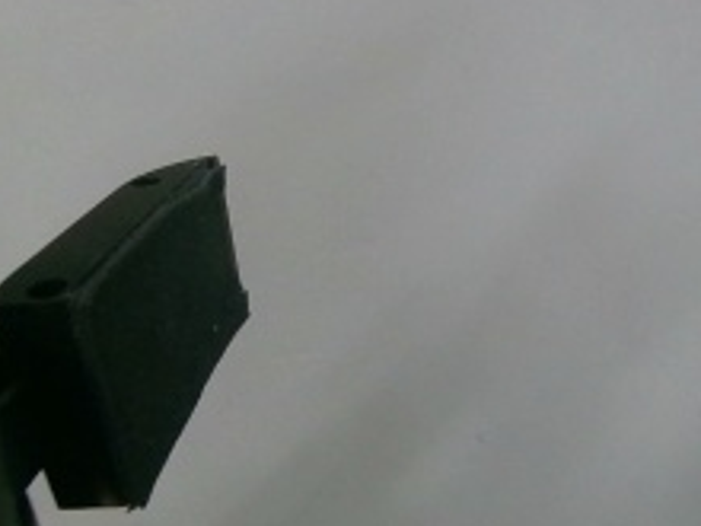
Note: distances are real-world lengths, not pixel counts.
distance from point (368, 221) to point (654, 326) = 7 centimeters
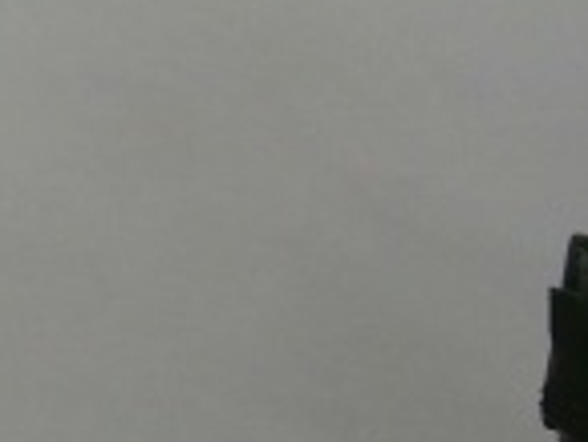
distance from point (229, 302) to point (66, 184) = 5 centimeters
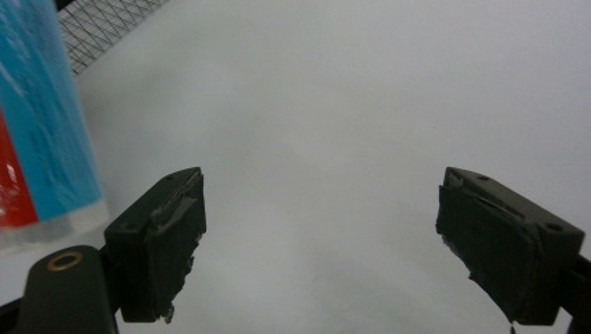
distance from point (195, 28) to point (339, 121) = 21 centimeters
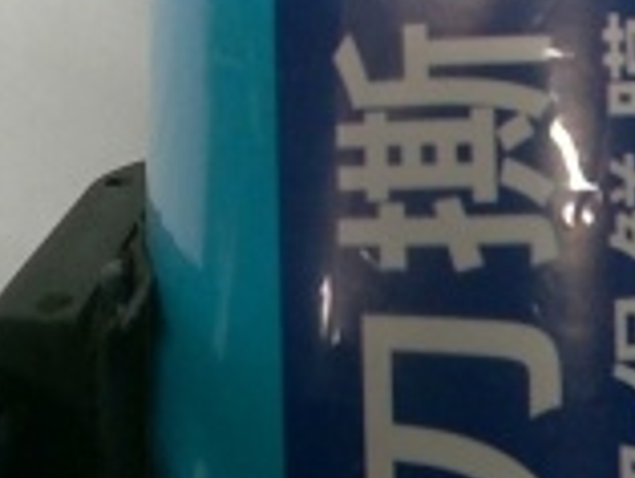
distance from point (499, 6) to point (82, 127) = 8 centimeters
